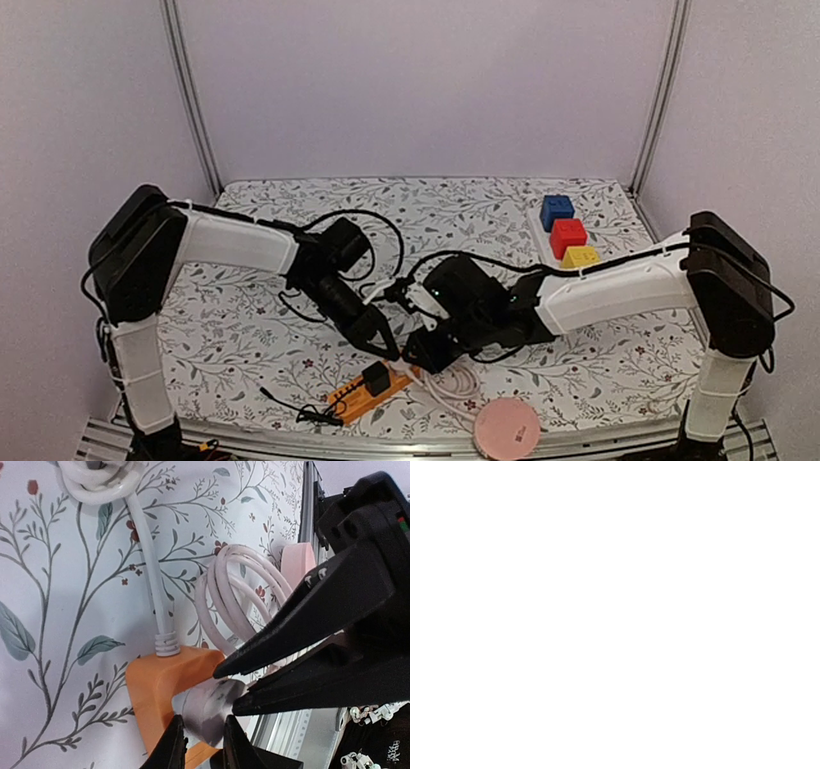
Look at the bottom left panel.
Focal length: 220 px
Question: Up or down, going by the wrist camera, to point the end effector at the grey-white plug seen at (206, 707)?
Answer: up

